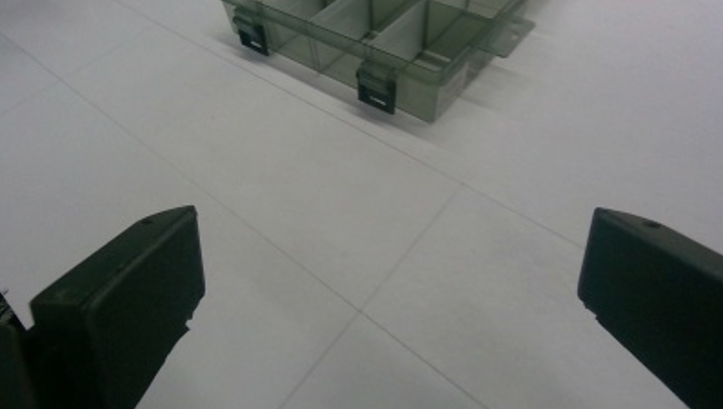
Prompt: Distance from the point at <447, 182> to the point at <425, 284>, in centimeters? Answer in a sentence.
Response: The distance separating the point at <425, 284> and the point at <447, 182> is roughly 6.3 cm.

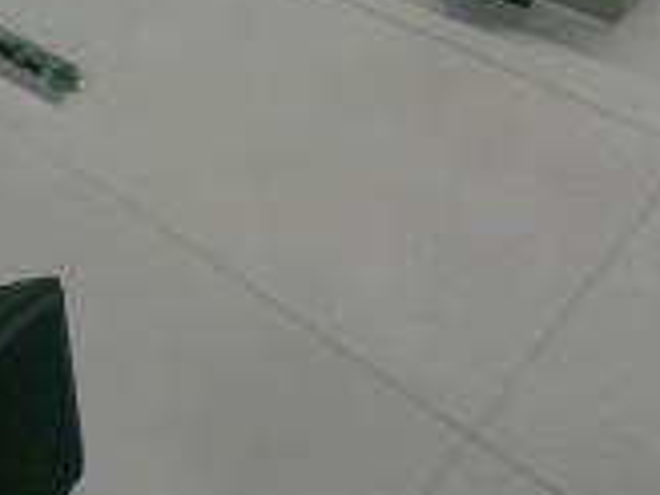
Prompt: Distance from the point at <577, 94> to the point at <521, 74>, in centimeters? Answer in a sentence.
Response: The distance separating the point at <521, 74> and the point at <577, 94> is roughly 1.7 cm.

